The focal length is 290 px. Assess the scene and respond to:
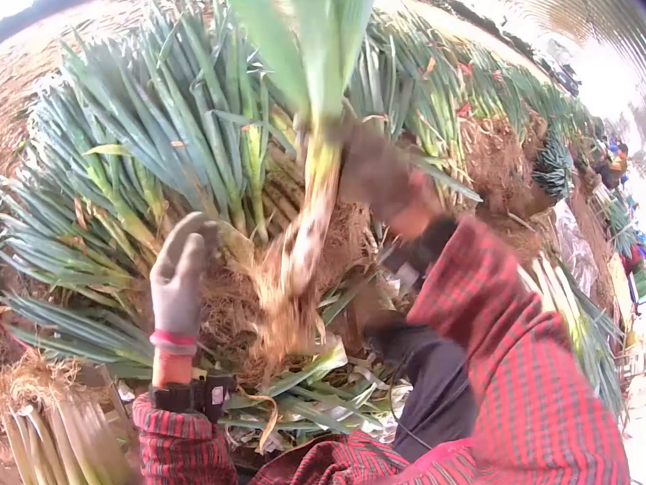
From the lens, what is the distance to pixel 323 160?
0.298 meters

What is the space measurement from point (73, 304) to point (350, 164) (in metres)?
0.853

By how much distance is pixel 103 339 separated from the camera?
24.61 inches

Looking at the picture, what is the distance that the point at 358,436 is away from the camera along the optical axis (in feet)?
1.697

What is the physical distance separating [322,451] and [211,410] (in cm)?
25.9

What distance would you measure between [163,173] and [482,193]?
1343 millimetres

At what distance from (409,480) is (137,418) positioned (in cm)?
32.0

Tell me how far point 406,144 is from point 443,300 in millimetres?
865

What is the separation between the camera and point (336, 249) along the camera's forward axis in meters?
0.785

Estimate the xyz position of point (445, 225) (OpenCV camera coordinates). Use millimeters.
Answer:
(142, -22, 317)

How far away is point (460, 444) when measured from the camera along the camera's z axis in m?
0.277

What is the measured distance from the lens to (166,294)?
11.09 inches

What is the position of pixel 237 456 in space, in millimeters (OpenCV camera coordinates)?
(-225, 603, 644)

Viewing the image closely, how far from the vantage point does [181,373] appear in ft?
0.911

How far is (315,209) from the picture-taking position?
32.8 centimetres

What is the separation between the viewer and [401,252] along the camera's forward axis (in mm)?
320

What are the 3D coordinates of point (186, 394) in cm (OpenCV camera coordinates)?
(-15.2, 17.1, 27.3)
